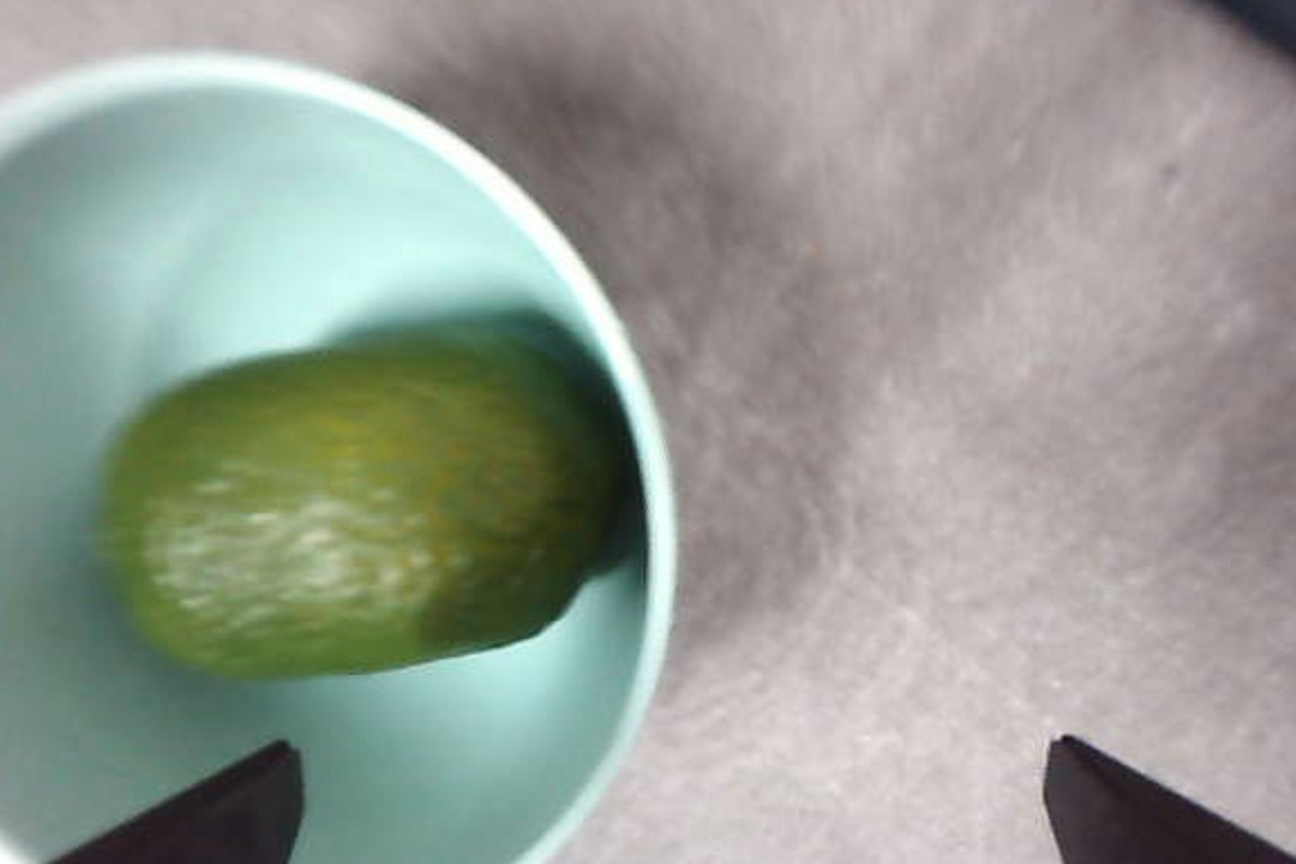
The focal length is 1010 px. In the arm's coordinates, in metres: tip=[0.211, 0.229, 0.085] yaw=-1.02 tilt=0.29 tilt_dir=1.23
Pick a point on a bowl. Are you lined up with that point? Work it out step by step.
Bowl: pixel (167, 217)
Spot straight below the gripper: (738, 646)
Gap right in the image ≈ -0.081 m
Gap up in the image ≈ 0.069 m
Image right, in the arm's axes = (cos(yaw), sin(yaw)) = (cos(-1.02), sin(-1.02)) = (0.523, -0.852)
Image up, in the arm's axes = (-sin(yaw), cos(yaw)) = (0.852, 0.523)
Move = gap right · image right + gap up · image up = -0.081 · (0.523, -0.852) + 0.069 · (0.852, 0.523) = (0.016, 0.105) m
Goal = tip + move = (0.211, 0.229) + (0.016, 0.105) = (0.227, 0.334) m
Length of the move = √(0.016² + 0.105²) = 0.106 m
Lined up (within 0.02 m)? 0.106 ≥ 0.02, so no
